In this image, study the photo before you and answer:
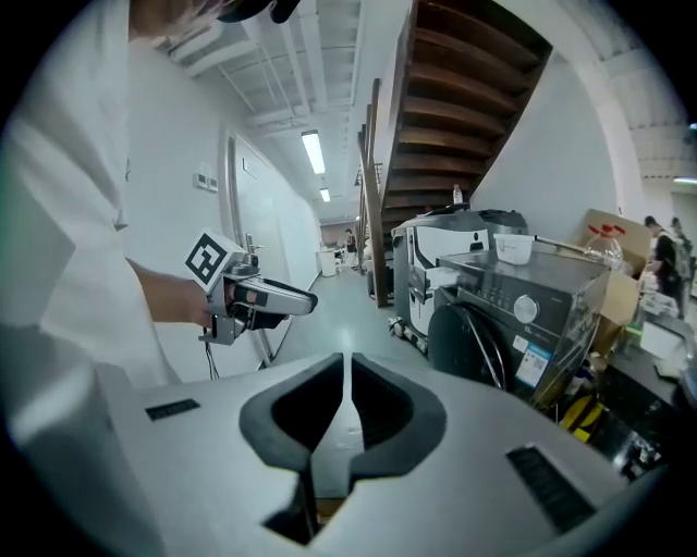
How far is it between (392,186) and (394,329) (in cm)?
150.8

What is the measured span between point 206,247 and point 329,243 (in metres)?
3.910

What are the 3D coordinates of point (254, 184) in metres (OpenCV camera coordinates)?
(-0.930, -0.921, 1.376)

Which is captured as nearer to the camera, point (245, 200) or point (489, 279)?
point (489, 279)

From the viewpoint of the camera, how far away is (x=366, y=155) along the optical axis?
68.55 inches

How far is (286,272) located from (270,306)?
2.085m

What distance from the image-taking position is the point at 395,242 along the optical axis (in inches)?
52.41

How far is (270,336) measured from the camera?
1.428 meters

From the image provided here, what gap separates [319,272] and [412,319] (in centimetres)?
308.3

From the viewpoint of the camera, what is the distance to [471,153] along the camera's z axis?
1219 mm

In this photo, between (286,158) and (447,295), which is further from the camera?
(286,158)

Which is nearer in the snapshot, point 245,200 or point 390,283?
point 245,200

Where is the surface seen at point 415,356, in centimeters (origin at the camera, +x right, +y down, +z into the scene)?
(56.0, 66.0, 123.2)

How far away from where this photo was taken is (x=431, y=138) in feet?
3.651

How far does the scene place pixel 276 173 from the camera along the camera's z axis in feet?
6.654

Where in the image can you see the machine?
(512, 327)

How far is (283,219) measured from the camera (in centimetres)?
224.7

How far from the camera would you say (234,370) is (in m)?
0.906
